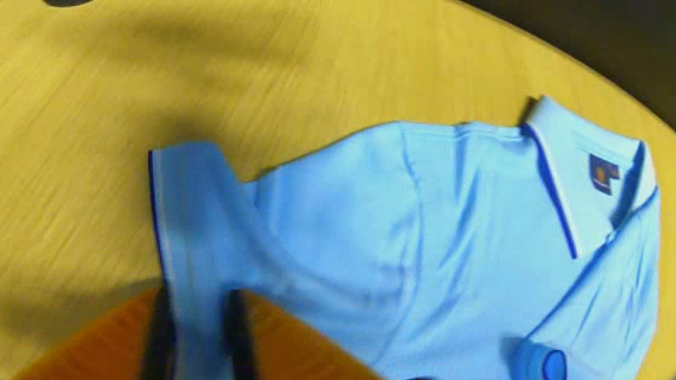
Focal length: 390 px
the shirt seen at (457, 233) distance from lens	0.204 m
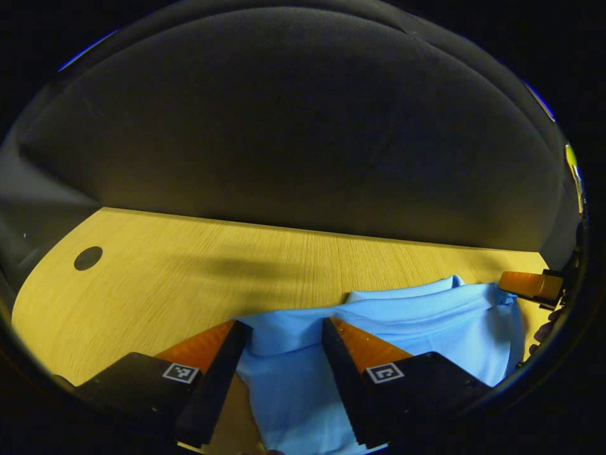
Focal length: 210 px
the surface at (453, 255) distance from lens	0.260 m
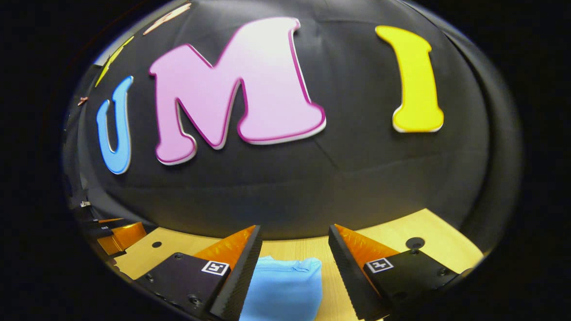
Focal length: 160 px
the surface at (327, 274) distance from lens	0.244 m
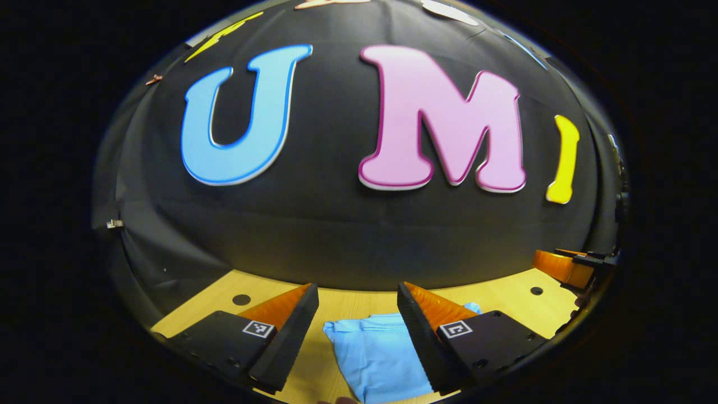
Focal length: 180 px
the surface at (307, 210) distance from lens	0.308 m
